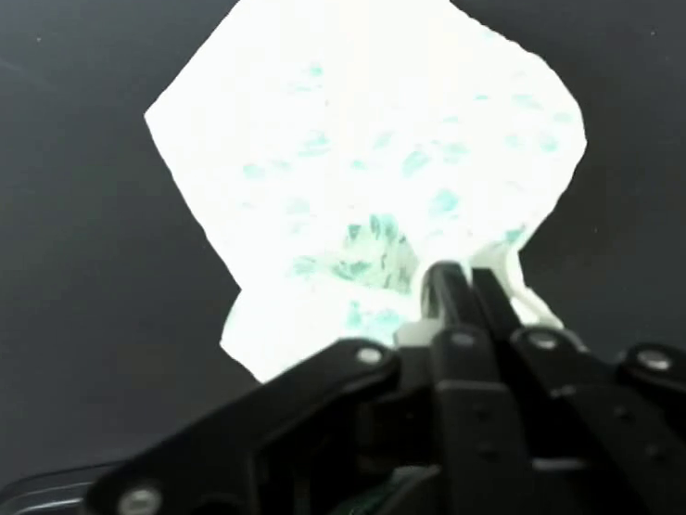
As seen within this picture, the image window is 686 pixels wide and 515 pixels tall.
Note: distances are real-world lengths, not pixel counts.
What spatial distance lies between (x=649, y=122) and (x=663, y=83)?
0.063 ft

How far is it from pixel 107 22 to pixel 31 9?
35 mm

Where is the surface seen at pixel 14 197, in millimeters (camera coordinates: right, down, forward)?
(-176, -32, 363)

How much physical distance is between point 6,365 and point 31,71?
0.194 metres

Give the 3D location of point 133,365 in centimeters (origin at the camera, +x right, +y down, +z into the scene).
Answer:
(-13.0, 6.7, 42.4)

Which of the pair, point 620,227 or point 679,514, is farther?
point 620,227

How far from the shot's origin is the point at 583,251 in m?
0.373

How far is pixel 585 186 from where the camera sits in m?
0.352

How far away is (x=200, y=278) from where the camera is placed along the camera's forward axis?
0.389 metres

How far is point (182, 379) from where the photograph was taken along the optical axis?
0.430 m

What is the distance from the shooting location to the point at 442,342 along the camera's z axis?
0.415 feet

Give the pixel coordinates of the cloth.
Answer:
(366, 113)

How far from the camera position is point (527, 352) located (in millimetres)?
125

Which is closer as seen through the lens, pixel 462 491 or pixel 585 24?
pixel 462 491

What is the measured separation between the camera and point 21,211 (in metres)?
0.368

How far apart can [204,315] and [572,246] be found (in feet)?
0.699

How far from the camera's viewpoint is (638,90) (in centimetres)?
32.4

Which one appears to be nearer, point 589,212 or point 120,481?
point 120,481
